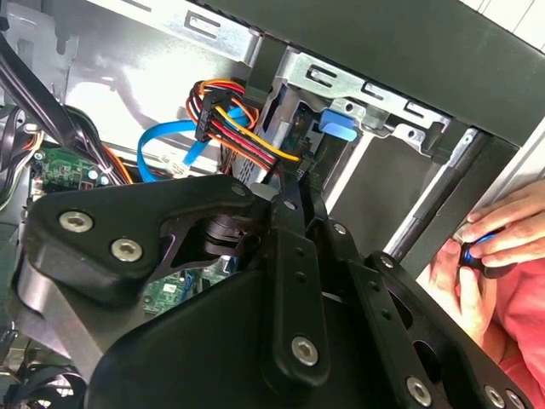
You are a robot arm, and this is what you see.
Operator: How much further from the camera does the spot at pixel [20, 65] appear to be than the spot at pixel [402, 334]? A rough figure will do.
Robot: 0.07 m
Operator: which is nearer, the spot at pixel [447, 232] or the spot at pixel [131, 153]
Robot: the spot at pixel [447, 232]
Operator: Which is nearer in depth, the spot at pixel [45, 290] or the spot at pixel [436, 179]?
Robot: the spot at pixel [45, 290]
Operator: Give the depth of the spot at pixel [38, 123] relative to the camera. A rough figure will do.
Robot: 0.17 m
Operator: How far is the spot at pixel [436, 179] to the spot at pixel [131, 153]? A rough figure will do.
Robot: 0.25 m
